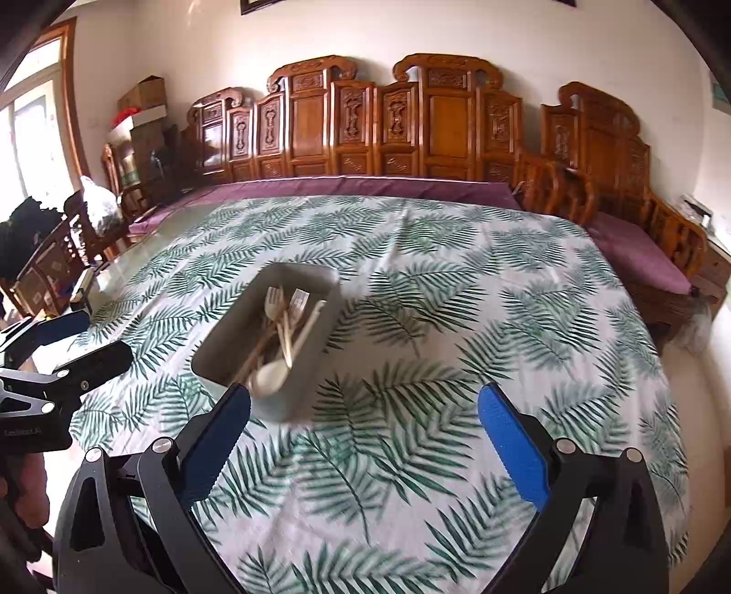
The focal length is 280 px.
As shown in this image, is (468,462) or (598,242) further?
(598,242)

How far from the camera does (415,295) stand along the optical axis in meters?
0.41

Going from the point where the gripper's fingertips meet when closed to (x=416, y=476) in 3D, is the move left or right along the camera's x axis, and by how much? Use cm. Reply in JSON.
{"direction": "right", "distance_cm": 4.7}

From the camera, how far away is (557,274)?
16.86 inches

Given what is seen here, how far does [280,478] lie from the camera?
0.22 metres

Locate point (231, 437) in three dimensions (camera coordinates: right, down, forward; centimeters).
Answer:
(-5.2, 5.1, 9.4)

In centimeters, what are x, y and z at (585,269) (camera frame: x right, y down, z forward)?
(44.8, -7.8, 43.7)

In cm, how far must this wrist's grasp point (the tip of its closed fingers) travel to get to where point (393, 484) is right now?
15.2

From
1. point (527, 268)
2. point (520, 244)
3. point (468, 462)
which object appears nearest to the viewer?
point (468, 462)

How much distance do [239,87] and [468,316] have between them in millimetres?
1812

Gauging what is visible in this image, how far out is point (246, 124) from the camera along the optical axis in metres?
1.30

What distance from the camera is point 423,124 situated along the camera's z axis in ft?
3.57

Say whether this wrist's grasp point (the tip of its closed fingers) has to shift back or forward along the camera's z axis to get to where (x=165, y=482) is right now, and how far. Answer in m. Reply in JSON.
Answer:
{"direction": "back", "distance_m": 0.078}

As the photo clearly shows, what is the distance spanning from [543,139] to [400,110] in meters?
0.70

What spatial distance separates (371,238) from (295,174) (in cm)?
109.4

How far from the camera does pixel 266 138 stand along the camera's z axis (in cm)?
131.1

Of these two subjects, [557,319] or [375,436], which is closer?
[375,436]

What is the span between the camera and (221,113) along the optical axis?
50.25 inches

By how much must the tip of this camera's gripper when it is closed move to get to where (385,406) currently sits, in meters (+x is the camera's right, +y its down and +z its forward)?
(0.022, 0.065, 0.150)

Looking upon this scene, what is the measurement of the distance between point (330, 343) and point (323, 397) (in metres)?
0.08

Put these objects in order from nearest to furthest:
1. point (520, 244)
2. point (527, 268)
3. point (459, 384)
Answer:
point (459, 384), point (527, 268), point (520, 244)

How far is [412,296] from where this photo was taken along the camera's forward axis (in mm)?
404

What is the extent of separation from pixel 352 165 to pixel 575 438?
4.575ft

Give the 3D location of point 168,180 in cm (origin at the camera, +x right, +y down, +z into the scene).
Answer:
(-127.6, -83.5, 137.3)

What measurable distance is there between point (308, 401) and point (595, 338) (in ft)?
1.34

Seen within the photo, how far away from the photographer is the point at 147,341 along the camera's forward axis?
1.202 ft

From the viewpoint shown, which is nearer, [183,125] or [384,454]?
[384,454]
